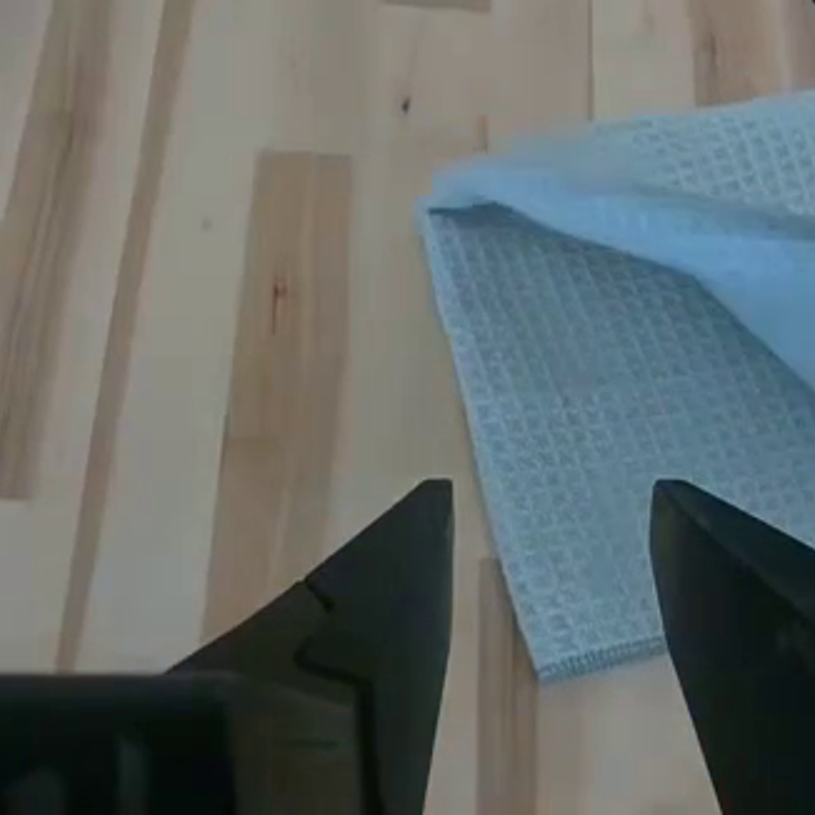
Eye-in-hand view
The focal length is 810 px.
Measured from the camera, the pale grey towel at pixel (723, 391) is 301 millimetres away.
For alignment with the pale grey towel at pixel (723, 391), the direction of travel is right.
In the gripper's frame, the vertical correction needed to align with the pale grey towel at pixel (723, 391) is 57 millimetres down.
